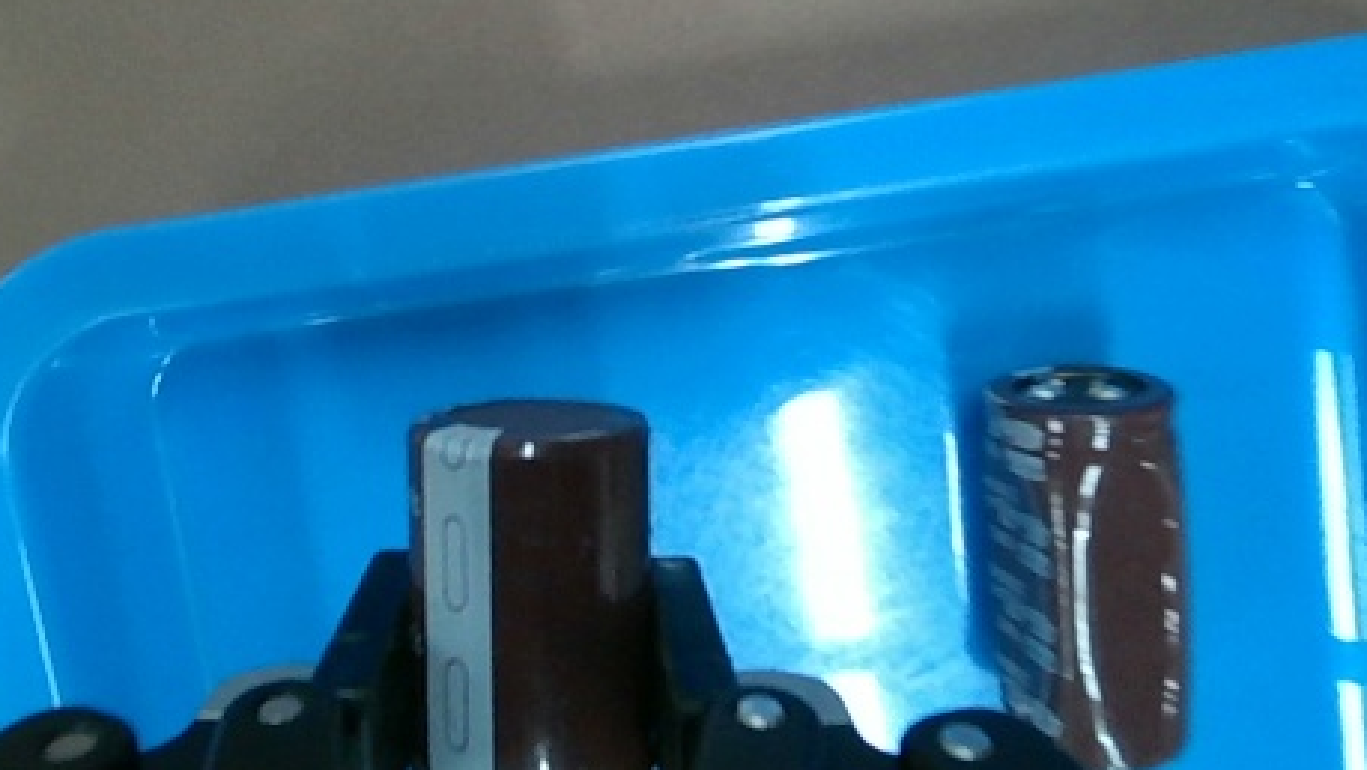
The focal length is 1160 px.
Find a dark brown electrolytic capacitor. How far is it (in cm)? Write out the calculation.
Pixel: (523, 487)
Edge pixels: (416, 621), (648, 617)
Span in the image = sqrt((648 - 416)^2 + (621 - 617)^2) = 232 px
True span ≈ 2.7 cm
Depth = focal length * true span / span in the image = 1160 * 2.7 / 232 = 13.5 cm
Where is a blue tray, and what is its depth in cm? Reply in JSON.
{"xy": [1299, 234], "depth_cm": 20.4}
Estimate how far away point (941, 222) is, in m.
0.202
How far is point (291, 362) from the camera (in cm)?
20.5
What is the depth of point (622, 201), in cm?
17.2
